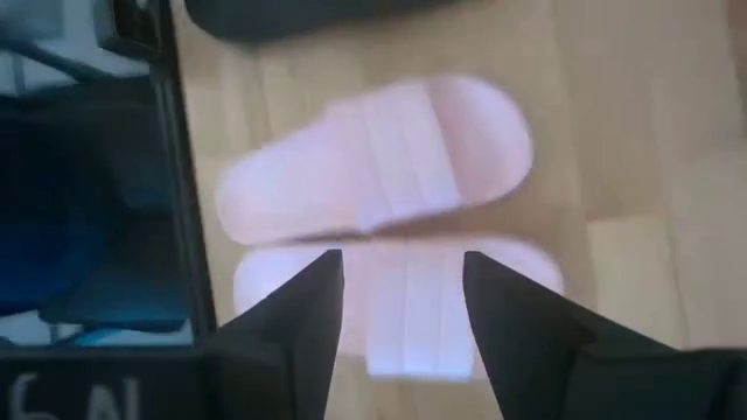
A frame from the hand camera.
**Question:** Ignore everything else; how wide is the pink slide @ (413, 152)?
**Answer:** 11.0 centimetres

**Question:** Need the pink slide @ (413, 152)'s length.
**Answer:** 28.5 centimetres

